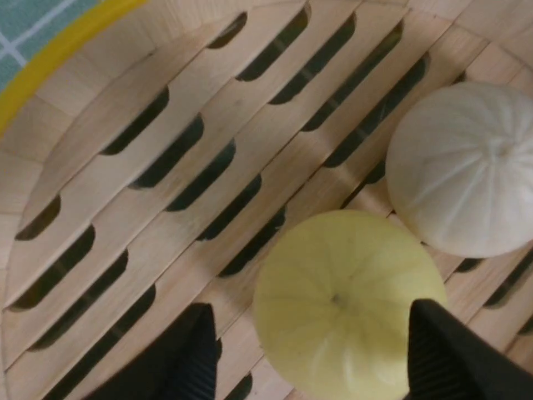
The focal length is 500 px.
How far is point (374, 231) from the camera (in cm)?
13.9
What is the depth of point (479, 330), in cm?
16.9
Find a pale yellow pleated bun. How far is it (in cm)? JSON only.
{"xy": [346, 300], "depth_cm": 13.3}
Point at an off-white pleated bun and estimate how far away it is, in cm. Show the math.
Location: (479, 166)
Edge pixels: (460, 256), (494, 84)
Size in the image = √((494 - 460)² + (256 - 84)²) = 175 px
True size ≈ 5.1 cm
Depth = focal length × true size / size in the image = 500 × 5.1 / 175 = 14.6 cm
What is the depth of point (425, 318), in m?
0.104
